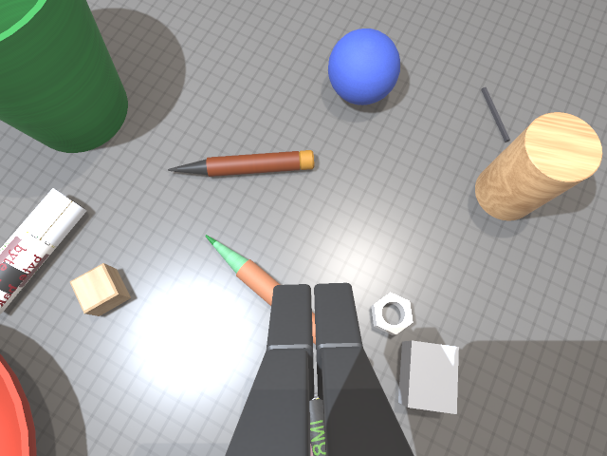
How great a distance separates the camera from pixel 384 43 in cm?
23.8

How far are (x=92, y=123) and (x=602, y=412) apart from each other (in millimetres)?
316

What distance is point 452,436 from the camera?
0.221 metres

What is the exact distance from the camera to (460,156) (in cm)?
26.4

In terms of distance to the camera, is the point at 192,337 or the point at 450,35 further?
the point at 450,35

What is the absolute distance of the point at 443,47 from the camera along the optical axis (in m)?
0.287

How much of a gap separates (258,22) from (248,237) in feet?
0.494

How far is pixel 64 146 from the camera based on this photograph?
0.252 m

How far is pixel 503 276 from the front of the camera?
0.244 m

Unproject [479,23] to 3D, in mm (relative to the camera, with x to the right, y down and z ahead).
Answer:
(120, -139, 292)

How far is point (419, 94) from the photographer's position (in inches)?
10.88

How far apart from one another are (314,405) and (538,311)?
135mm

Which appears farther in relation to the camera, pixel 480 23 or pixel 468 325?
pixel 480 23

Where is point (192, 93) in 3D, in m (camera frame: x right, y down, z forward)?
(-0.072, -0.086, 0.275)

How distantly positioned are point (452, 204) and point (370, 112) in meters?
0.077

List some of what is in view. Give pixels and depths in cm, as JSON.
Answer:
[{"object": "battery", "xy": [35, 242], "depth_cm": 22.8}, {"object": "cylinder", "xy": [539, 166], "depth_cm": 19.6}, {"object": "ball", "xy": [364, 66], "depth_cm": 23.6}, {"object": "marker", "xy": [249, 163], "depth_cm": 25.0}, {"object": "nut", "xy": [402, 308], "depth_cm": 23.0}, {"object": "cup", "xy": [58, 75], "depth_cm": 19.6}]

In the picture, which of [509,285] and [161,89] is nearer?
[509,285]

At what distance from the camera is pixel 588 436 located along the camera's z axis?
22.1 cm
